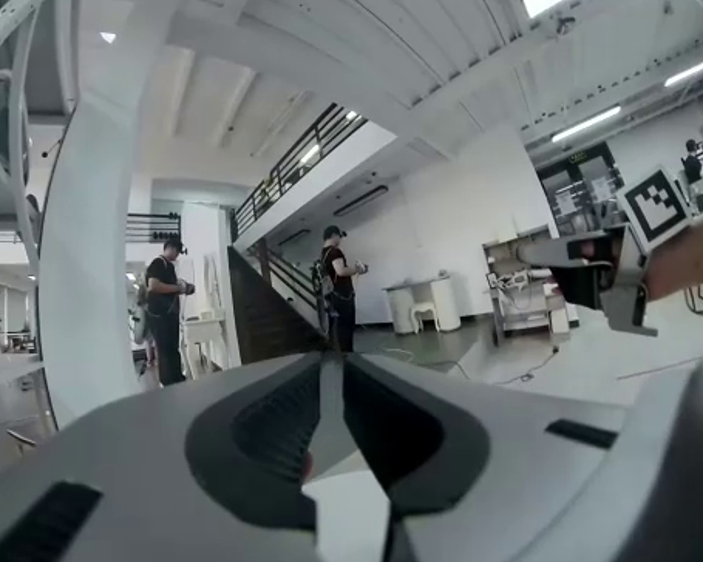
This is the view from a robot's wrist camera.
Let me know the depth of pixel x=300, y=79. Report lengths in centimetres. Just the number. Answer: 122.9
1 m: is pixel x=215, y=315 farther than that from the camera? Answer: yep
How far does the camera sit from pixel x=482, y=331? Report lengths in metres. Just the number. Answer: 2.692
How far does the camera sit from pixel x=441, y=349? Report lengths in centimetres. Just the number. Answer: 249.3
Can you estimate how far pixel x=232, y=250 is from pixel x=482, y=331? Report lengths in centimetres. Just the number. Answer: 530.7
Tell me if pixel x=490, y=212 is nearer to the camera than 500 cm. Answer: yep
